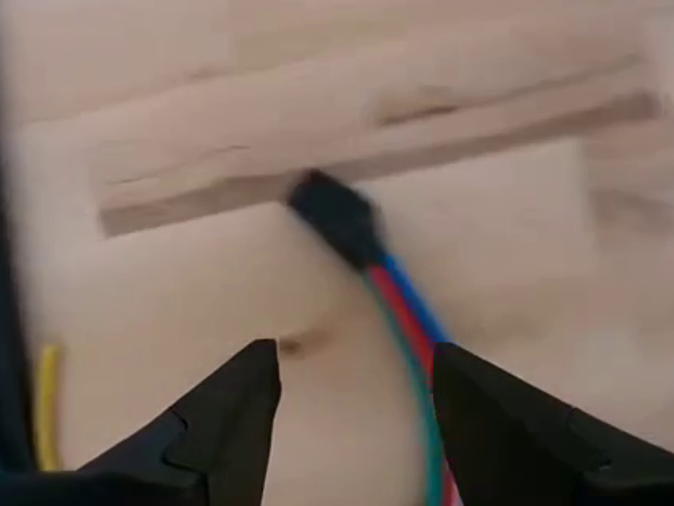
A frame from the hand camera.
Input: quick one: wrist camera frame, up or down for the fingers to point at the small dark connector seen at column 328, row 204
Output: up
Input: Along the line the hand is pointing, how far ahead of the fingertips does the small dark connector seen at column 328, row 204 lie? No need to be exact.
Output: 8 cm
